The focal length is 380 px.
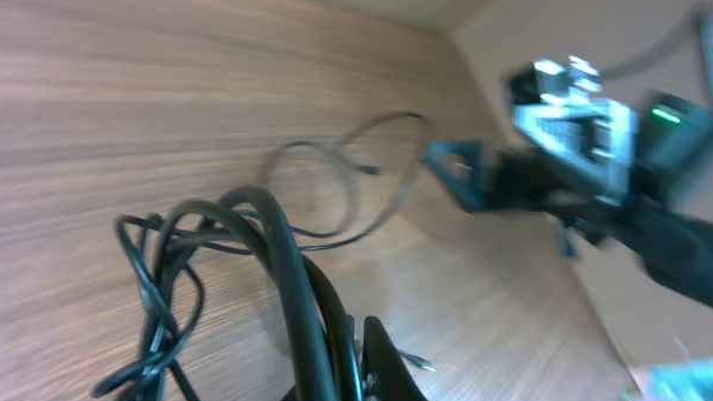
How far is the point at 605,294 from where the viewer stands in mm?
741

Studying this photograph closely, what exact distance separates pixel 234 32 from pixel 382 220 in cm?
27.5

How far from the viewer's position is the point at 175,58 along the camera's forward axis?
1.210ft

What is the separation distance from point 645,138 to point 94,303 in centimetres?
43.0

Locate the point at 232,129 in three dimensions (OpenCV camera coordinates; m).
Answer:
(-0.122, -0.070, 0.377)

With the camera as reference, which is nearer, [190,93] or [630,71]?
[190,93]

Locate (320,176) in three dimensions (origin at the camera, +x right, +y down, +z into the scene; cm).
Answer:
(-4.0, -2.6, 42.6)

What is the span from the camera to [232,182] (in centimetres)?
35.4

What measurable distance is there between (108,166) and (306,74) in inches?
10.34

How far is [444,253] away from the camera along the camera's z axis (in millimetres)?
512

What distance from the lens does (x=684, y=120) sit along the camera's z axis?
0.291 m

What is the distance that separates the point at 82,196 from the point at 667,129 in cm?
44.6

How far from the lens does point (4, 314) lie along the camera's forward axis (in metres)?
0.225

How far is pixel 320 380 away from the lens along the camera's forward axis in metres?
0.060

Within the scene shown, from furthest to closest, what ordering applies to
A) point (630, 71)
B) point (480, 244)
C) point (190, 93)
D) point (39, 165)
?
point (630, 71), point (480, 244), point (190, 93), point (39, 165)

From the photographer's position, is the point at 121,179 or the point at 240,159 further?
the point at 240,159

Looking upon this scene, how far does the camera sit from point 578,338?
0.658 meters

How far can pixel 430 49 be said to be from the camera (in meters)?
0.739

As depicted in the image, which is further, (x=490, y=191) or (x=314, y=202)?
(x=314, y=202)

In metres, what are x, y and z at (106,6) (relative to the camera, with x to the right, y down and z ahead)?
(-0.226, -0.176, 0.344)

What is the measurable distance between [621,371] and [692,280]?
1.937ft

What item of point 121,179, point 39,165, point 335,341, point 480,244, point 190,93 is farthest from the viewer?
point 480,244

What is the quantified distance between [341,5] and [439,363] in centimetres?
53.5
